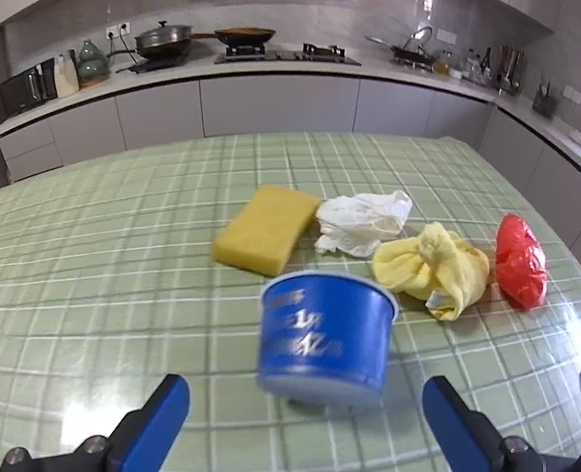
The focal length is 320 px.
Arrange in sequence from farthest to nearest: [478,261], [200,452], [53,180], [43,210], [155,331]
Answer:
[53,180]
[43,210]
[478,261]
[155,331]
[200,452]

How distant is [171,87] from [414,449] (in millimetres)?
1571

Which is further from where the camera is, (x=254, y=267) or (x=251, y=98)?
(x=251, y=98)

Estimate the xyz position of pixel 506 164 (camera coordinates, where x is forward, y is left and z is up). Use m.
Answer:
(1.464, -1.205, 0.464)

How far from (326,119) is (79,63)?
1518 millimetres

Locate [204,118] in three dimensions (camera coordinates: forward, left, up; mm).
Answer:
(1440, 417, 589)

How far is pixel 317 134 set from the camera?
48.6 centimetres

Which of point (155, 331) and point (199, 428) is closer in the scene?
point (199, 428)

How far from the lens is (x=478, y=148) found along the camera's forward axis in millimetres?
1685

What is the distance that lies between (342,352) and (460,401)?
6.4cm

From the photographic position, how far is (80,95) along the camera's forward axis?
123.8 cm

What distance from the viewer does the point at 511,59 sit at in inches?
62.51

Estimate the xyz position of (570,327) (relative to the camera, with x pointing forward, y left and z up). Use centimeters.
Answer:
(21.8, -28.7, -7.7)

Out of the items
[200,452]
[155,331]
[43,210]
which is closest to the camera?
[200,452]

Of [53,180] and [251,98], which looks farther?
[251,98]

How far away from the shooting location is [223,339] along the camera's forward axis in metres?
0.209

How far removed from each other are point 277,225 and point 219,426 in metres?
0.166

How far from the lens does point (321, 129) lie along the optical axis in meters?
1.563

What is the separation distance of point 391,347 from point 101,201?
1.180 feet

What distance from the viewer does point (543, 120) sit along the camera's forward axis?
1.355m

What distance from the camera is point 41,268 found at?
25.9cm

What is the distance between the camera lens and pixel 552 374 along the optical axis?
0.181m

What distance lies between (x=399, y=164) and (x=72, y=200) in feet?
1.488
